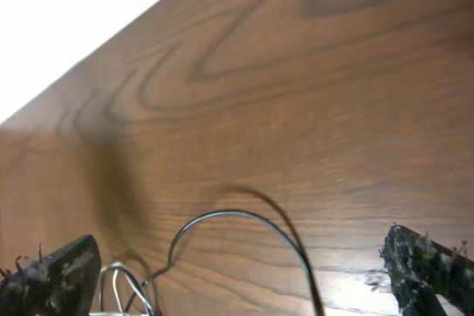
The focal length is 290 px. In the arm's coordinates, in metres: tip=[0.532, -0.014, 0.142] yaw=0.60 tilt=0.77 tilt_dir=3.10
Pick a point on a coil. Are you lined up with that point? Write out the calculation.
Coil: at (123, 280)
Going straight down, the gripper lands at: (357, 204)
Offset right in the picture ≈ -0.338 m
Offset up in the picture ≈ -0.153 m
Picture right, in the arm's axes = (cos(yaw), sin(yaw)) = (cos(0.60), sin(0.60)) = (0.825, 0.565)
Picture up, in the arm's axes = (-sin(yaw), cos(yaw)) = (-0.565, 0.825)
Move = offset right · picture right + offset up · picture up = -0.338 · (0.825, 0.565) + (-0.153) · (-0.565, 0.825) = (-0.192, -0.317) m
New position = tip + move = (0.532, -0.014) + (-0.192, -0.317) = (0.340, -0.331) m
Length of the move = √((-0.192)² + (-0.317)²) = 0.371 m
Lined up (within 0.02 m)? 0.371 ≥ 0.02, so no
